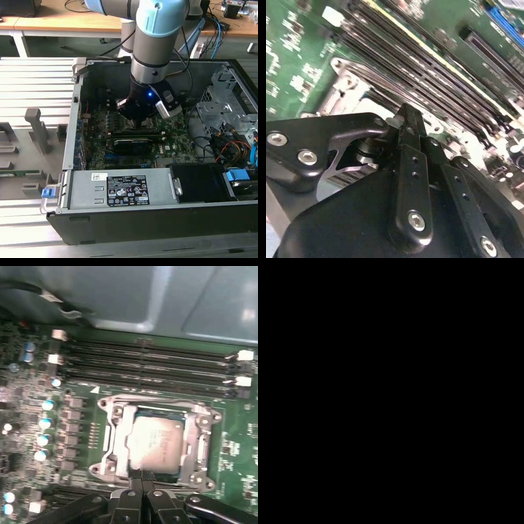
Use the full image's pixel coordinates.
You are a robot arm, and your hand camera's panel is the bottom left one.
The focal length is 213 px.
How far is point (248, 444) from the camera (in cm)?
17.7
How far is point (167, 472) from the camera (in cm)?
17.0
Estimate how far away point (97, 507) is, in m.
0.104
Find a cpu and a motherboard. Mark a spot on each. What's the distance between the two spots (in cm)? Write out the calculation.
Cpu: at (156, 443), depth ≈ 17.1 cm
Motherboard: at (257, 444), depth ≈ 17.7 cm
Gap in the image plane ≈ 8.6 cm
Depth gap = 17.7 - 17.1 = 0.6 cm
Distance = √(gap in the image plane² + depth gap²) = √(8.6² + 0.6²) = 8.6 cm
